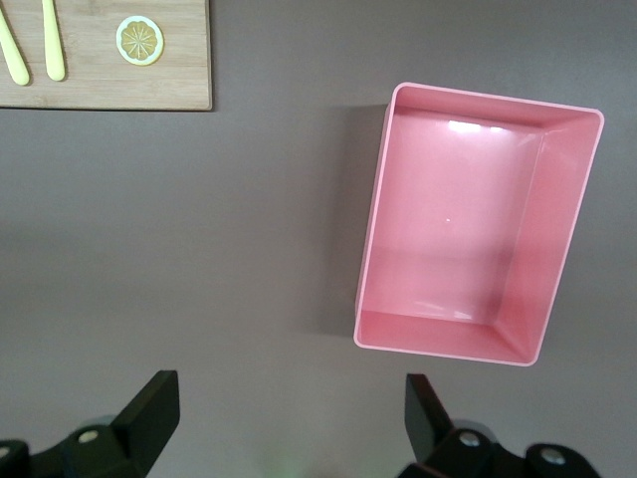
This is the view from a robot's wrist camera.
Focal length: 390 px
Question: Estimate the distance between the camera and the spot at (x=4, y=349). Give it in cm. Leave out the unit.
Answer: 60.7

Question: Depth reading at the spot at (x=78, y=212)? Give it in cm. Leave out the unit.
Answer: 55.7

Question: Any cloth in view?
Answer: No.

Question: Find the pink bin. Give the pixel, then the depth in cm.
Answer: (x=469, y=224), 55.7 centimetres

